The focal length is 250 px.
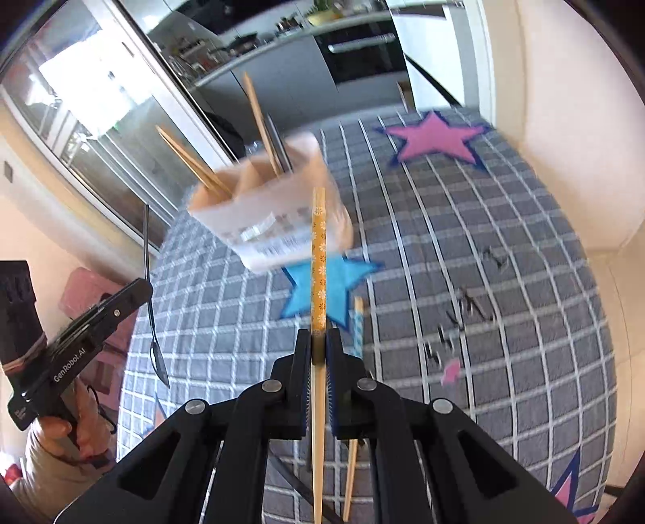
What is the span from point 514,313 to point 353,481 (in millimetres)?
221

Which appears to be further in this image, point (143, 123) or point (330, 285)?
point (143, 123)

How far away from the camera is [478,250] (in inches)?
9.13

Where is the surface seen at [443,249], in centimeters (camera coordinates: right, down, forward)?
(14.3, -2.9, 25.1)

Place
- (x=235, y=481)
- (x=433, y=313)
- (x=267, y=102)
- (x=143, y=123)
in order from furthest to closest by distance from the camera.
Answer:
(x=267, y=102)
(x=143, y=123)
(x=433, y=313)
(x=235, y=481)

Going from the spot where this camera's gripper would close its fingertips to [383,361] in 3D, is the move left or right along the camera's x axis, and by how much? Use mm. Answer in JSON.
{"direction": "right", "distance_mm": 64}

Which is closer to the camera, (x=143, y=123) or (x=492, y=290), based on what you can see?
(x=492, y=290)

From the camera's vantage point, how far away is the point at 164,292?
1.369 ft

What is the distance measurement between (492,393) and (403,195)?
262 millimetres

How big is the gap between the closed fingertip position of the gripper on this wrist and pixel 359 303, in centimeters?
13.9

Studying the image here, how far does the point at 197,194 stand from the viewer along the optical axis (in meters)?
0.266

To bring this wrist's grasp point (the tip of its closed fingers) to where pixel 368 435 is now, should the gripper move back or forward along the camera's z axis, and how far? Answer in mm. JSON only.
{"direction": "back", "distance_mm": 67}

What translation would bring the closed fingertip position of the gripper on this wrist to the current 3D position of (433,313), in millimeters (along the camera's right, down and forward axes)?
(115, 1, 93)

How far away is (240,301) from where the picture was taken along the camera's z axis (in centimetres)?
32.5

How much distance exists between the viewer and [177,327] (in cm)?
35.3

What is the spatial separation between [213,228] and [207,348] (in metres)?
0.162

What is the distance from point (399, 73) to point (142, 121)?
1685 mm

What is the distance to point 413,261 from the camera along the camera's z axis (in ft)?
0.847

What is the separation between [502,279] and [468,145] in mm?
253

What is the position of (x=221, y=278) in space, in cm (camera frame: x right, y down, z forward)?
(-14.6, 0.5, 36.5)

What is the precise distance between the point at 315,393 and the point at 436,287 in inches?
7.00

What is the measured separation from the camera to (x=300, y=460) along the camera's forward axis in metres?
0.195

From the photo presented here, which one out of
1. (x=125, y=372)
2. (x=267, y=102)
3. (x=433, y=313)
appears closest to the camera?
(x=433, y=313)

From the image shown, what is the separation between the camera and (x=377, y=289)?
0.260 m

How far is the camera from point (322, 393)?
0.117m

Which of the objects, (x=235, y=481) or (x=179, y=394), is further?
(x=179, y=394)

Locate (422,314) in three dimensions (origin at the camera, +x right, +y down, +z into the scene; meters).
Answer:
(0.105, 0.038, 0.227)
